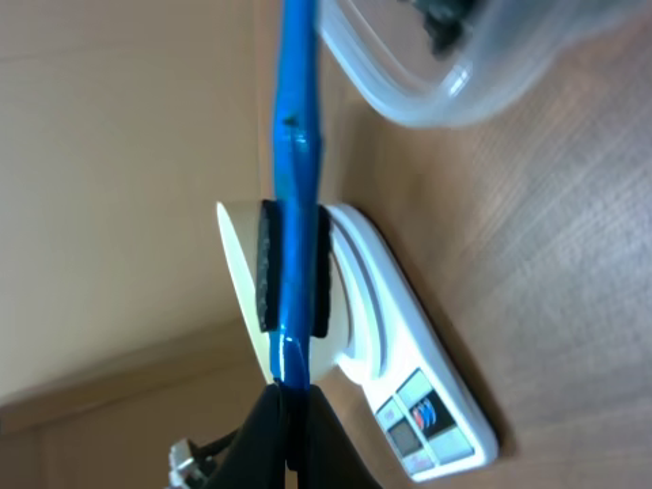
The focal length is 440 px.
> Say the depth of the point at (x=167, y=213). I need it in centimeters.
From the lens, the point at (x=167, y=213) is about 70.0 cm away.
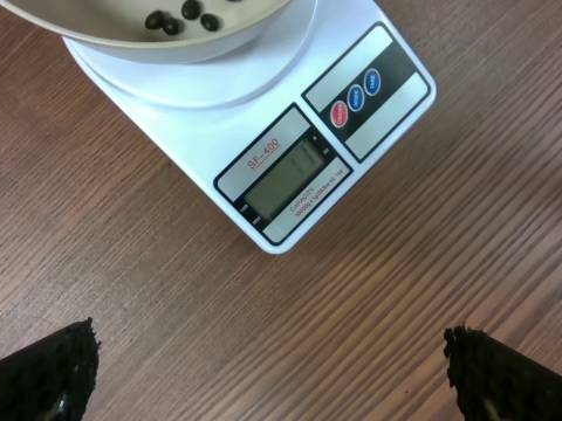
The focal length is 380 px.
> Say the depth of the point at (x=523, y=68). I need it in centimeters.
From the lens, the point at (x=523, y=68) is about 26.5 cm away.
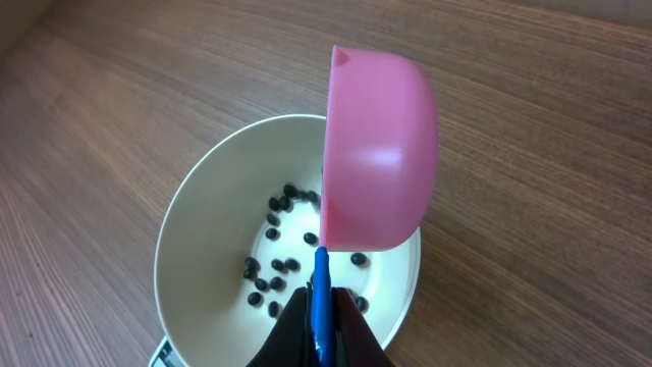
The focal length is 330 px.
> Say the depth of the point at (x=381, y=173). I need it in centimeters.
From the lens, the point at (x=381, y=173) is about 10.1 cm away.
